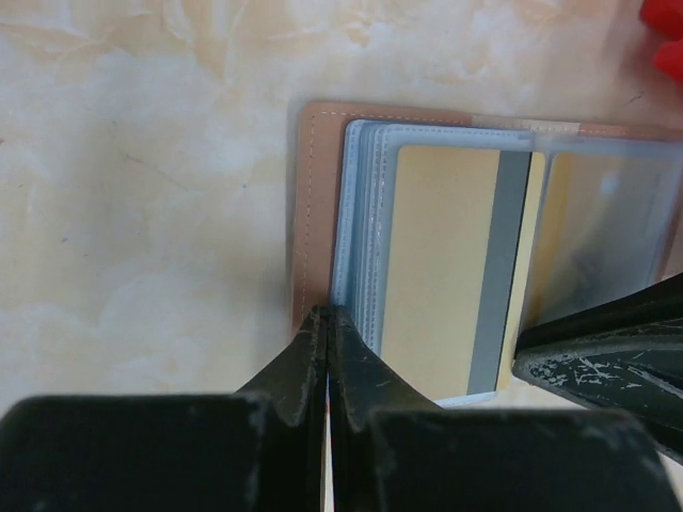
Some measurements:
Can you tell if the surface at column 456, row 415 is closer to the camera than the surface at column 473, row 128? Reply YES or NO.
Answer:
YES
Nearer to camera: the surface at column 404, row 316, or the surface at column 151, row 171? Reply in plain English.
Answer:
The surface at column 151, row 171 is closer.
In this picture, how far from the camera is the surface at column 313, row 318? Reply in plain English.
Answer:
It's about 12.9cm away.
